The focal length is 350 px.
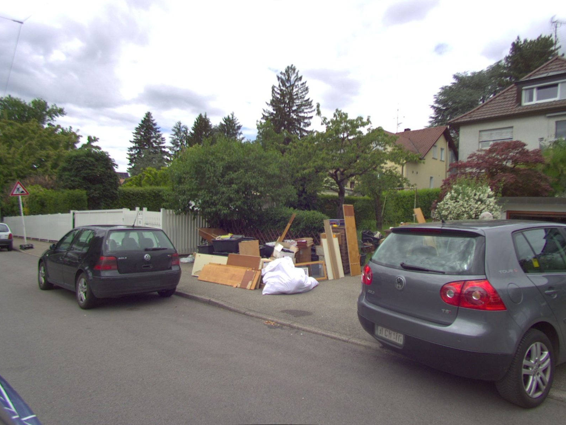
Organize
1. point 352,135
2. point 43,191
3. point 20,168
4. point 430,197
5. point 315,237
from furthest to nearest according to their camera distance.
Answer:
1. point 20,168
2. point 430,197
3. point 43,191
4. point 352,135
5. point 315,237

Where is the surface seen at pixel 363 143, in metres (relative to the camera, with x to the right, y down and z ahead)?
(3.25, -2.73, 14.33)

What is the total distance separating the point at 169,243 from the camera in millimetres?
6734

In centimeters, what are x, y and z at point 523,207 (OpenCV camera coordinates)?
(742, -16, 1095)

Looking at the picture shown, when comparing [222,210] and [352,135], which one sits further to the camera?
[352,135]

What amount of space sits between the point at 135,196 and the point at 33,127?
38.2ft

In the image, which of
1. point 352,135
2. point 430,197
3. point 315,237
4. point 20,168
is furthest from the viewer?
point 20,168

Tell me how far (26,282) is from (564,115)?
26.8 m

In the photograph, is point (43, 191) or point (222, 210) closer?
point (222, 210)

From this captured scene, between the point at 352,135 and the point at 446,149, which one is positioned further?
the point at 446,149

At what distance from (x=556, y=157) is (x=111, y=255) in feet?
56.0

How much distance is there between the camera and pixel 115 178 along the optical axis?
28849mm

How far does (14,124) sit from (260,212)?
120 ft

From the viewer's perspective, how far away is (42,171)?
33581mm

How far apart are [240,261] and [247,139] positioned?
205 inches

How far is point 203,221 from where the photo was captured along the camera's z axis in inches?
512

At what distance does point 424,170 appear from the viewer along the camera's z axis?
1423 inches

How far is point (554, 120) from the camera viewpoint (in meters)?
21.2

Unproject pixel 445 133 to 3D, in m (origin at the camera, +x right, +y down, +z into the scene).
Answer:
(17.90, -8.47, 39.00)

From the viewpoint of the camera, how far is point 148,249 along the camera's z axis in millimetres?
6329

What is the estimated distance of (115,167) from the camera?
29.4 m

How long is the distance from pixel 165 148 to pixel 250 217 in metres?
74.6

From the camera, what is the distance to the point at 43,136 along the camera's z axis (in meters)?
34.8
